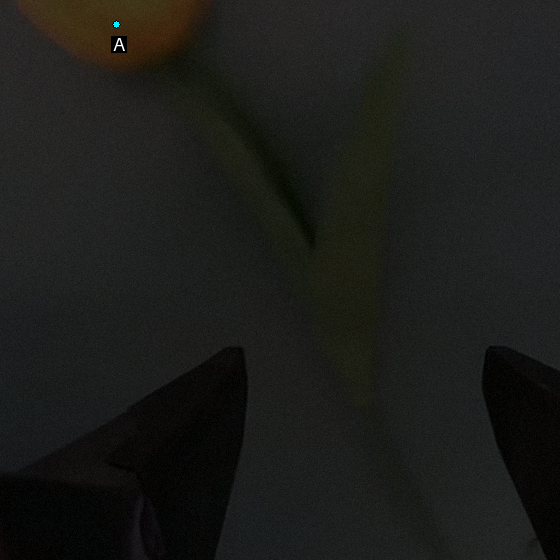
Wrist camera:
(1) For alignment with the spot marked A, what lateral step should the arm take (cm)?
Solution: 5.5 to the left
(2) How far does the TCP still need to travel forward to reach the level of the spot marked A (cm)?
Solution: 2.5
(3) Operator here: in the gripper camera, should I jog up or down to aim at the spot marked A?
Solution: up
